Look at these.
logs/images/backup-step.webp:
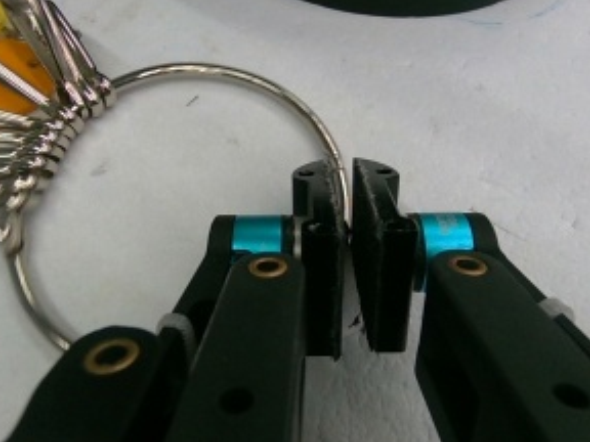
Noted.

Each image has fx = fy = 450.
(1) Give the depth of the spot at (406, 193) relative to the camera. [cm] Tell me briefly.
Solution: Depth: 11.5 cm.
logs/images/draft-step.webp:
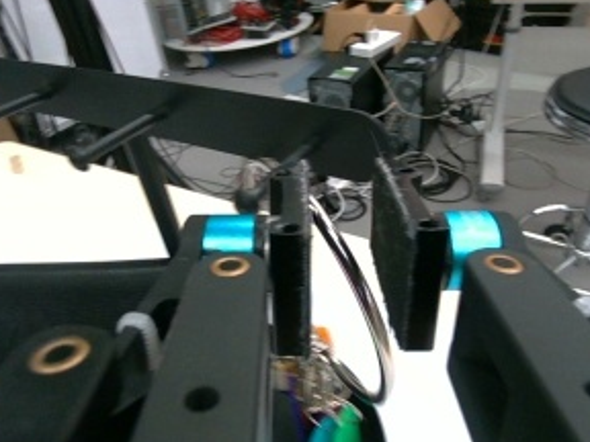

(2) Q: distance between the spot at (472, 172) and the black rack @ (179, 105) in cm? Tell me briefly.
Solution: ~156.6 cm
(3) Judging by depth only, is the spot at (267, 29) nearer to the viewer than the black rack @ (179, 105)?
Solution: No.
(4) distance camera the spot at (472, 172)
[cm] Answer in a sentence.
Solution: The spot at (472, 172) sits about 157.3 cm away.
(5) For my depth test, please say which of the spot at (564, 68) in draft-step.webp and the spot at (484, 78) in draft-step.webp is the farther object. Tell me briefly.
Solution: The spot at (484, 78) in draft-step.webp, I'd say.
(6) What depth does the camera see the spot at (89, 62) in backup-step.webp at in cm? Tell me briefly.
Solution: Close to 12.2 cm.
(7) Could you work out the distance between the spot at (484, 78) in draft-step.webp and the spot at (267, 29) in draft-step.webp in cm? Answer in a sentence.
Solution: That's roughly 146.3 cm.
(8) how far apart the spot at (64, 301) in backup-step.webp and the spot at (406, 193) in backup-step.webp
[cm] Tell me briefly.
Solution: About 8.7 cm, straight-line.
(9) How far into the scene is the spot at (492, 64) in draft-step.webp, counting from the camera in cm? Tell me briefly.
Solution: Around 216.3 cm.
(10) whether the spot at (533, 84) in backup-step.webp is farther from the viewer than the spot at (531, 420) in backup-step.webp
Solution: Yes.
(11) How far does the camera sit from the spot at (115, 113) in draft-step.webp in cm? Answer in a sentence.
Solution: The camera is 18.4 cm from the spot at (115, 113) in draft-step.webp.
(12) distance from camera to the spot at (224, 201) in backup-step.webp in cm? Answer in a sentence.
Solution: It's about 11.5 cm away.
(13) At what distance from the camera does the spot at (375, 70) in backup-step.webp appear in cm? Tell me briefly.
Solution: 13.5 cm from the camera.
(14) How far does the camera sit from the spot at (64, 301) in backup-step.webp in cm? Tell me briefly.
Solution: 10.3 cm or so.
